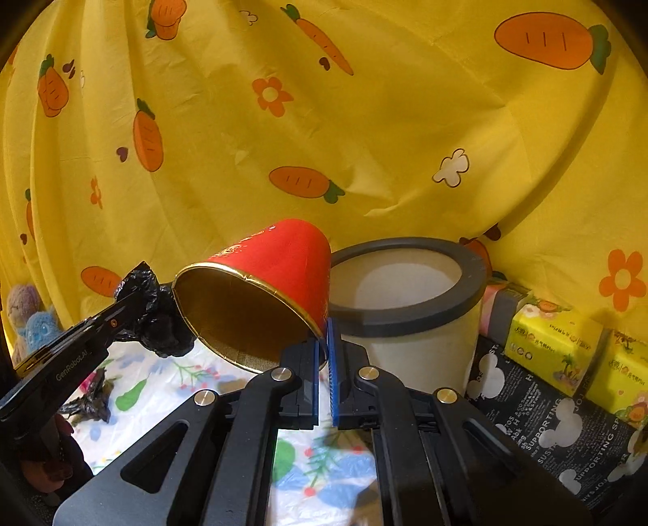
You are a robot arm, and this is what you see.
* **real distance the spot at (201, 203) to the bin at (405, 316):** 17.4 inches
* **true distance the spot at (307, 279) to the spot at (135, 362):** 20.0 inches
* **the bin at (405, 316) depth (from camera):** 7.1 inches
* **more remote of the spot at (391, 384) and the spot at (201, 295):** The spot at (201, 295)
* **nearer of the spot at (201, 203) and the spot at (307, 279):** The spot at (307, 279)
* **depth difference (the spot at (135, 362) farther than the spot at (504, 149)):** 5.6 inches
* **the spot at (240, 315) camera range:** 5.5 inches
